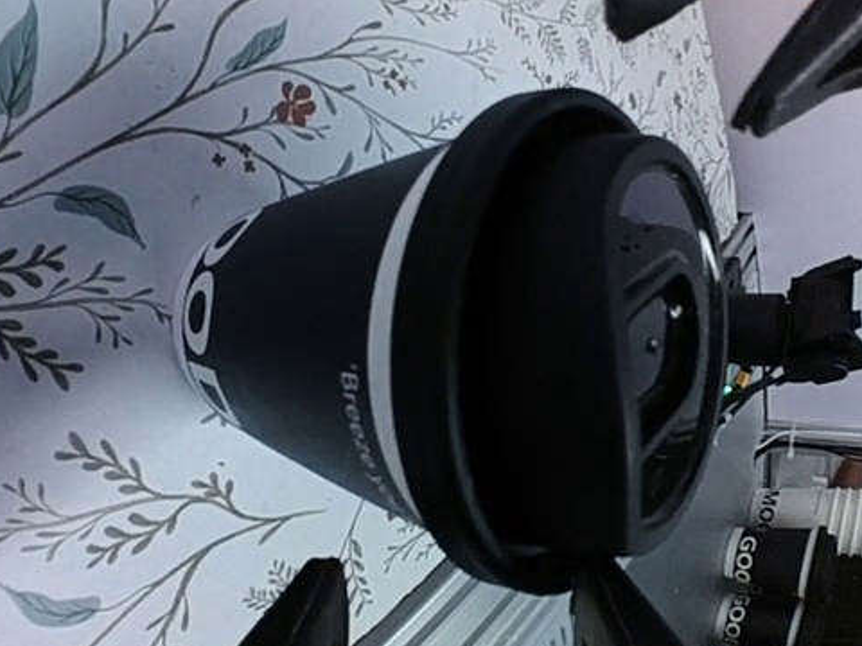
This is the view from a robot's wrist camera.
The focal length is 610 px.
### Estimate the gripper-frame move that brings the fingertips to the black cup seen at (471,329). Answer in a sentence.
Travel 0.001 metres to the right, 0.048 metres up and 0.005 metres forward.

